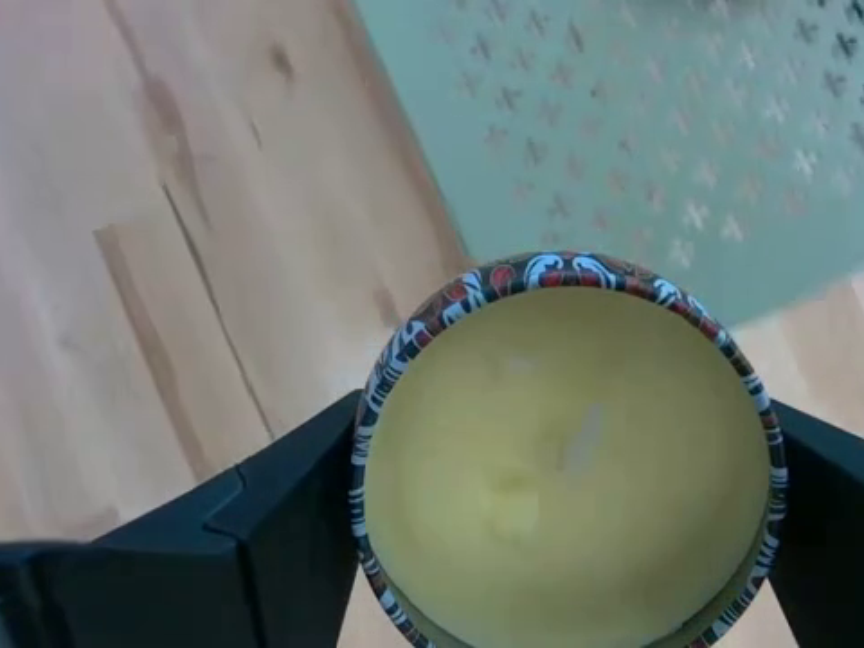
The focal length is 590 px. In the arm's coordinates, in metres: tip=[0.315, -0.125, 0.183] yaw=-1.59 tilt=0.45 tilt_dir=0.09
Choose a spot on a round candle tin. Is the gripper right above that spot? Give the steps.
Round candle tin: at (567, 450)
Where the gripper would land: (563, 420)
Offset right in the picture ≈ 0.000 m
Offset up in the picture ≈ -0.003 m
Picture right, in the arm's axes = (cos(yaw), sin(yaw)) = (cos(-1.59), sin(-1.59)) = (-0.019, -1.000)
Picture up, in the arm's axes = (-sin(yaw), cos(yaw)) = (1.000, -0.019)
Move = offset right × picture right + offset up × picture up = 0.000 × (-0.019, -1.000) + (-0.003) × (1.000, -0.019) = (-0.003, 0.000) m
Target = tip + move = (0.315, -0.125) + (-0.003, 0.000) = (0.312, -0.125) m
Distance to move = √((-0.003)² + 0.000²) = 0.003 m
Lined up (within 0.02 m)? 0.003 < 0.02, so yes
